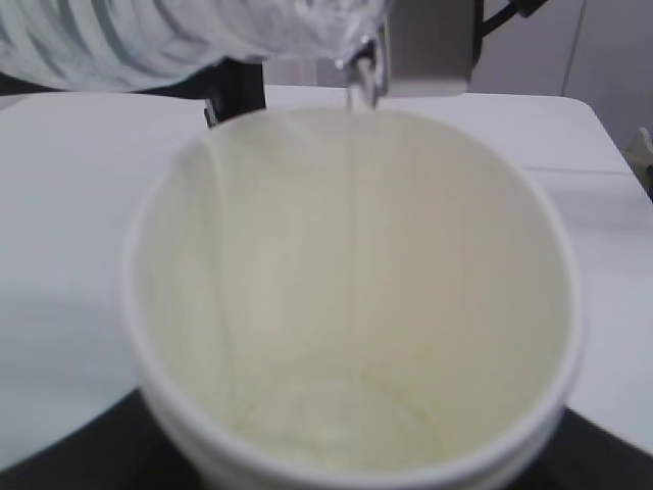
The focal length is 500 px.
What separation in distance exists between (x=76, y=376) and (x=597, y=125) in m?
0.455

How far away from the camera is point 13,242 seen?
0.320 metres

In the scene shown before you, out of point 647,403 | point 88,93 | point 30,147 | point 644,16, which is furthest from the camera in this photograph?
point 644,16

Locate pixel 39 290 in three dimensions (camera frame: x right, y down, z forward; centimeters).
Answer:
(-15.9, 3.4, 28.0)

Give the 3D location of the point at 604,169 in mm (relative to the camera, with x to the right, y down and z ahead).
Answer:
(213, -45, 388)

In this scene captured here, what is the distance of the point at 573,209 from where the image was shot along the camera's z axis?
0.340m

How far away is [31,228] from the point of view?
33.4cm

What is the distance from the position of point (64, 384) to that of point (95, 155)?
25.2 centimetres

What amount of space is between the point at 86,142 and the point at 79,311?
235mm

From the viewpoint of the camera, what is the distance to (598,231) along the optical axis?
319 mm

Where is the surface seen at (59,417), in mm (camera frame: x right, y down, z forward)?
(-111, 79, 211)

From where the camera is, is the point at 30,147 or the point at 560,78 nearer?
the point at 30,147

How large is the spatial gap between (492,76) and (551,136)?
108.2 centimetres

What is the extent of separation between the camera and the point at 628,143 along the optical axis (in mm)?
1517

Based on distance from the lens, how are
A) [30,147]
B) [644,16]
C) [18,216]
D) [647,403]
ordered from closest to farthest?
[647,403]
[18,216]
[30,147]
[644,16]

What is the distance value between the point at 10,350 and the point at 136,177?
18.0 cm

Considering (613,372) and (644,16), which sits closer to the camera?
(613,372)

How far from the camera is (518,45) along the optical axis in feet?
4.503

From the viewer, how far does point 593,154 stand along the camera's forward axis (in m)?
0.410

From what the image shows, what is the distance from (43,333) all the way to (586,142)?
42.1 centimetres

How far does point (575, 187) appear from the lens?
366mm

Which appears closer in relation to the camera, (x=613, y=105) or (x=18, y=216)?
(x=18, y=216)

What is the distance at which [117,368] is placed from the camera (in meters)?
0.233
